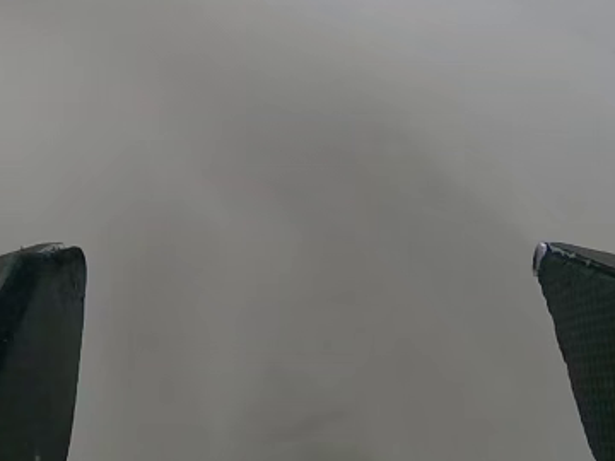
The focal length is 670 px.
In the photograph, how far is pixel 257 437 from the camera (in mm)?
129

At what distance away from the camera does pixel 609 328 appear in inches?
3.40

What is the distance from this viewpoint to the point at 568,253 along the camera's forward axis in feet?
0.315

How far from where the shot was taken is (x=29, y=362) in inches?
2.80

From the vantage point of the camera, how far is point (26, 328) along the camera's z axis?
0.234 ft

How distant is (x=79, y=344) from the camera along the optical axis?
94 millimetres
